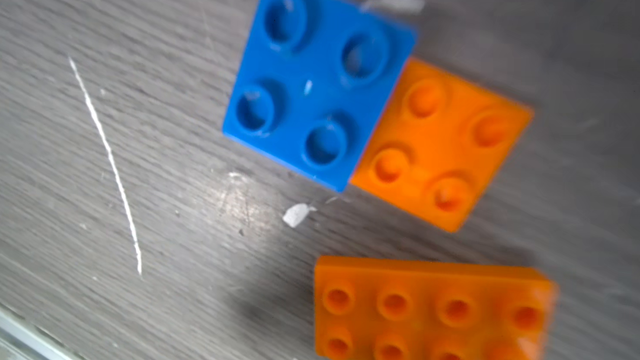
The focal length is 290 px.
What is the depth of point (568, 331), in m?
0.084
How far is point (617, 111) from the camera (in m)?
0.069
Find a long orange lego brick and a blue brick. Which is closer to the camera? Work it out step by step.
Long orange lego brick: pixel (453, 320), depth ≈ 7.8 cm
Blue brick: pixel (324, 56), depth ≈ 5.8 cm
Comparison: 5.8 < 7.8
Answer: blue brick
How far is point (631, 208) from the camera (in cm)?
7.3
